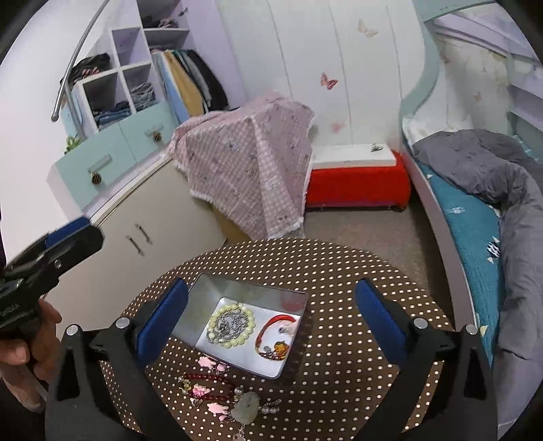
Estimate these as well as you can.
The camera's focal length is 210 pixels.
- If I drew a straight line from the spot at (176,309) to the spot at (246,204), how long would it be?
[A] 972 mm
[B] 490 mm
[C] 1929 mm
- A
- Please tell me the depth of the spot at (219,243) as seen from the camera.
[A] 697 mm
[B] 1333 mm
[C] 364 mm
- B
- What distance is the spot at (176,309) from the camera at?
[A] 92 mm
[B] 48 mm
- A
